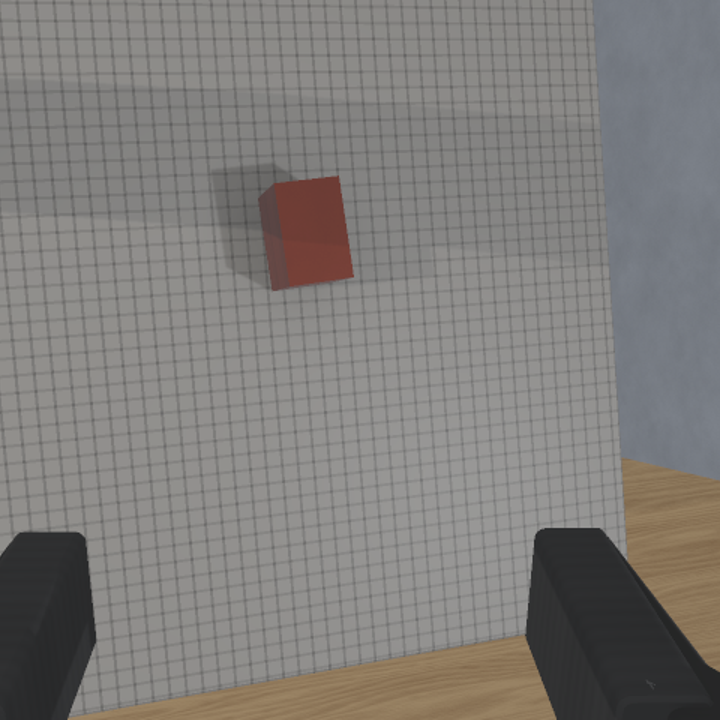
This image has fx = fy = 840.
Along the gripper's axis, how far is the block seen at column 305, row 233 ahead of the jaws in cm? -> 29.8 cm
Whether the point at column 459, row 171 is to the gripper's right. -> yes
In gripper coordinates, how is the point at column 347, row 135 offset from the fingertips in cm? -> 2.1 cm to the right / 3.6 cm up / 36.5 cm forward
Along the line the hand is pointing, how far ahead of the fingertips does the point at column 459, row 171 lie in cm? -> 37.4 cm
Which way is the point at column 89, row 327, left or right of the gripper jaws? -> left
